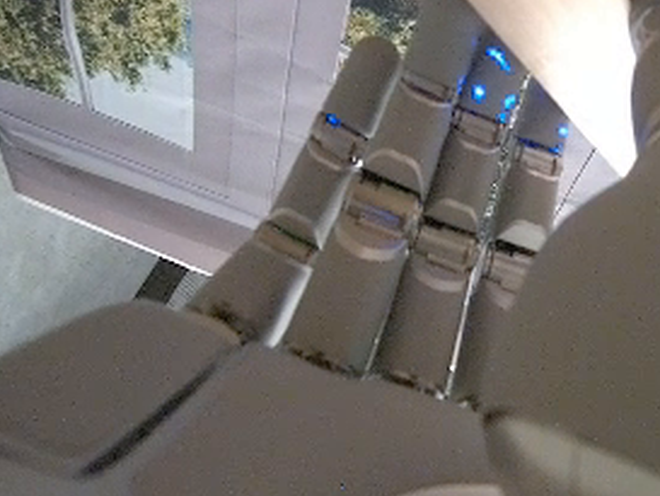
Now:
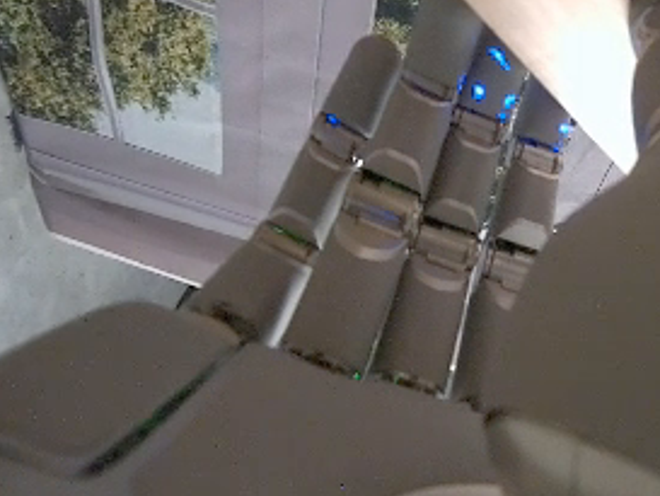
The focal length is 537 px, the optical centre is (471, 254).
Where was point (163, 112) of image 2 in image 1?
[133, 83]
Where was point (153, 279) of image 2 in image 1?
[125, 248]
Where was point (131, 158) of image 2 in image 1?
[101, 127]
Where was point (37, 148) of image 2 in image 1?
[4, 109]
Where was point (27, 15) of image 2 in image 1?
out of view
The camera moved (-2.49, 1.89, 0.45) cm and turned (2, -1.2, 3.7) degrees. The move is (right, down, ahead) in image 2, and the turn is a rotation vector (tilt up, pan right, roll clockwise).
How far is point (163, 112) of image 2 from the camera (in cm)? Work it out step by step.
Match in image 1: (133, 83)
Lens distortion: small, but non-square pixels can throw off triangulation
Estimated depth ≈ 62.8 cm
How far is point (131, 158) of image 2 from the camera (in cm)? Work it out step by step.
Match in image 1: (101, 127)
Lens distortion: small, but non-square pixels can throw off triangulation
Estimated depth ≈ 67.8 cm
